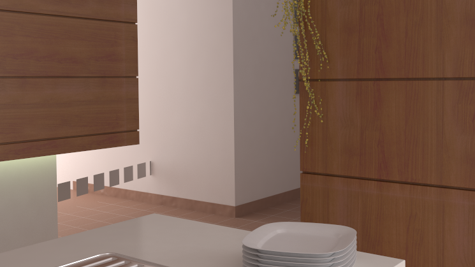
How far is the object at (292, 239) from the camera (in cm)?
119.9
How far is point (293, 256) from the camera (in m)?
1.19
